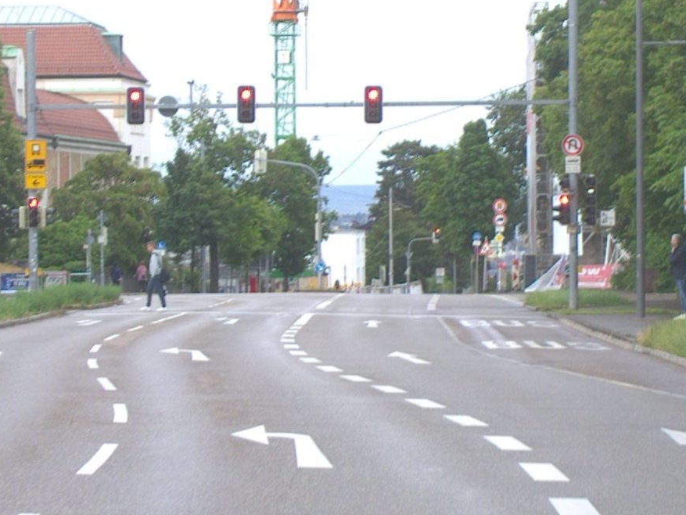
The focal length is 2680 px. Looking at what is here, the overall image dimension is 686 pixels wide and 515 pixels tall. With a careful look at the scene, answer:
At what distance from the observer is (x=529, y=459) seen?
69.4ft

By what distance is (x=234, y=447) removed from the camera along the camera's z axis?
22098 mm

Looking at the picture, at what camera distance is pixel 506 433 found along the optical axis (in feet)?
80.2

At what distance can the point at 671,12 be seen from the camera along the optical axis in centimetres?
7332

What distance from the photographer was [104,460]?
20220 millimetres

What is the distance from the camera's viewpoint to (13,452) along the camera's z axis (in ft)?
68.9

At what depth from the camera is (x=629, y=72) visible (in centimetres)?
7562

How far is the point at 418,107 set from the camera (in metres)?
74.9

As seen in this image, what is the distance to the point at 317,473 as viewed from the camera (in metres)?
19.5
